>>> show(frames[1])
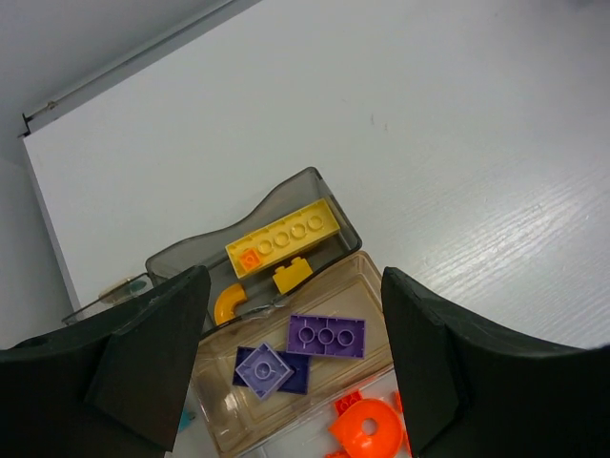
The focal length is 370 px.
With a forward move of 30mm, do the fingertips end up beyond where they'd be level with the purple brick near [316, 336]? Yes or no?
no

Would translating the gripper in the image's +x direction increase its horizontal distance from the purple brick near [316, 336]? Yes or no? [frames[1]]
no

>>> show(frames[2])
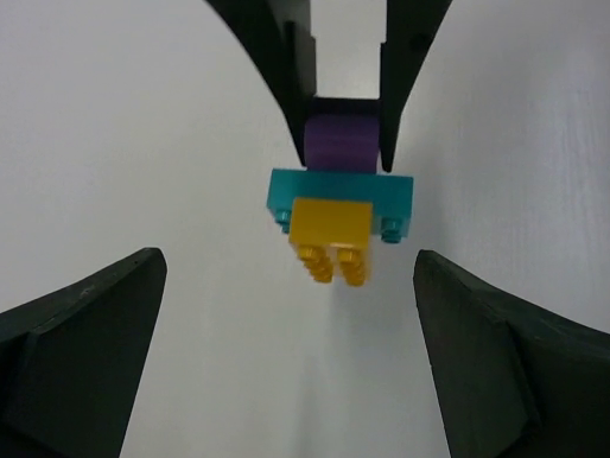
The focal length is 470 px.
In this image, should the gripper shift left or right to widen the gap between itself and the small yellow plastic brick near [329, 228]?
left

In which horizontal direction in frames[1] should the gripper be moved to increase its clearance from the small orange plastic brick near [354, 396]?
left

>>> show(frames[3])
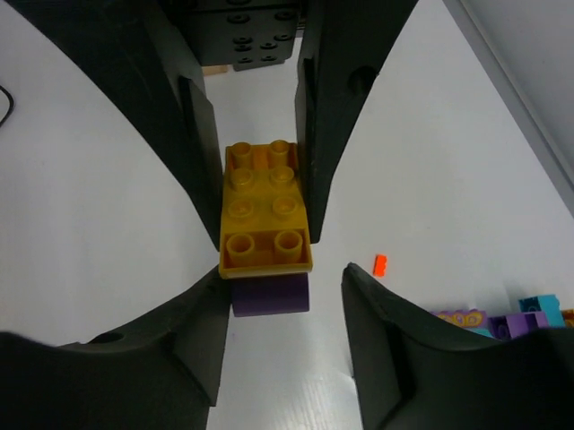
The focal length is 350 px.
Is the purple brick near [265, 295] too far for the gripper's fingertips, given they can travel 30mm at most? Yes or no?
no

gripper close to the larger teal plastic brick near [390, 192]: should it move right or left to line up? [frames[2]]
right

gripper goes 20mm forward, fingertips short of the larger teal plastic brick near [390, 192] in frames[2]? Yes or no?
yes

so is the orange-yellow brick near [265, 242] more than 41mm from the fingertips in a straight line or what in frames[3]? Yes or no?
no

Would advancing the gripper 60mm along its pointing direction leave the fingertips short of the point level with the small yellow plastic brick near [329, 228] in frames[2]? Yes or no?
no

